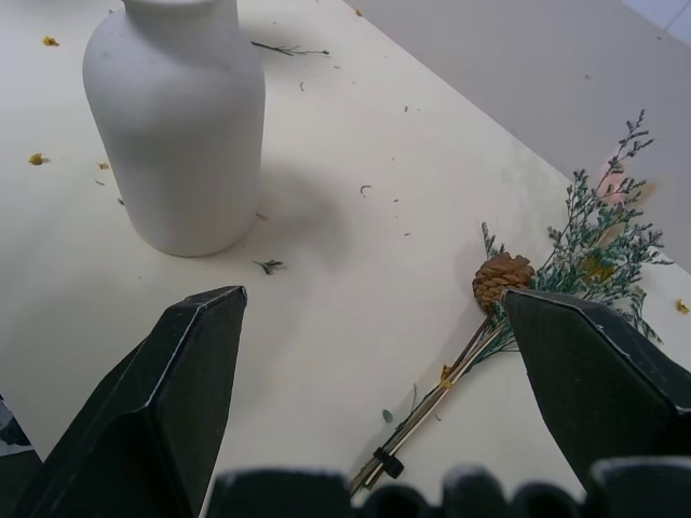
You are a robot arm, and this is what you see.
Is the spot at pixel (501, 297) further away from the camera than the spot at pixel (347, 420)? yes
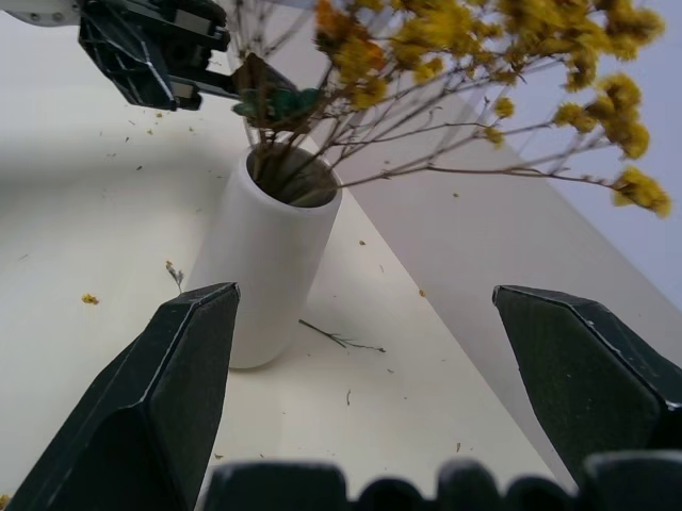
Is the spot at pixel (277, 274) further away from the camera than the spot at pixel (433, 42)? yes
